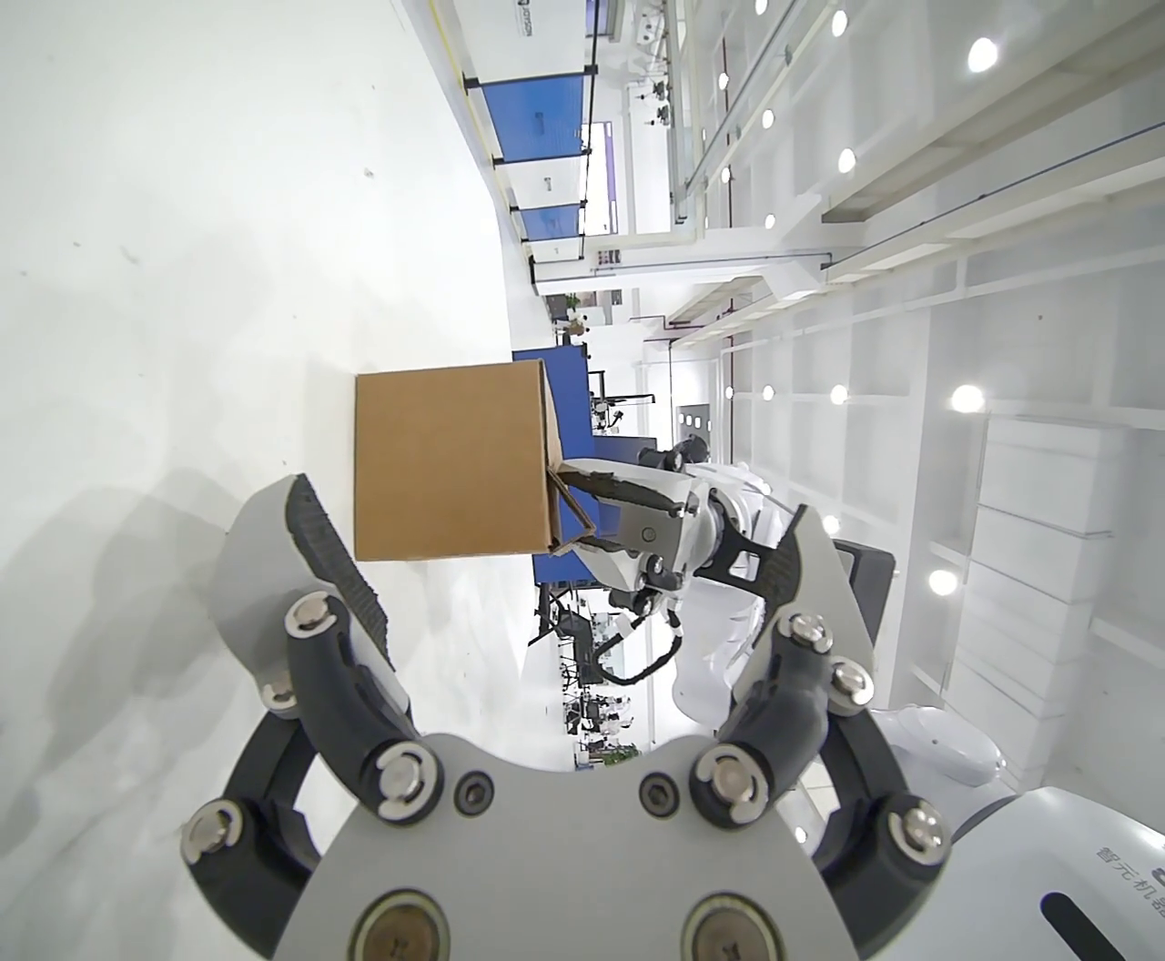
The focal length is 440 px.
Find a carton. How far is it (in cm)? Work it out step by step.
Position in the image: (450, 464)
Opposite edges: (450, 368), (461, 557)
Apparent span = √((461 − 450)² + (557 − 368)²) = 189 px
Real span ≈ 8.1 cm
Distance = focal length × real span / apparent span = 440 × 8.1 / 189 = 18.9 cm
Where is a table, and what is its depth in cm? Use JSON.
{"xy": [136, 275], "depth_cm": 8.8}
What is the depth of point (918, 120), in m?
3.613
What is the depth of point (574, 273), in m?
6.423
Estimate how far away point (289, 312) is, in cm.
14.3
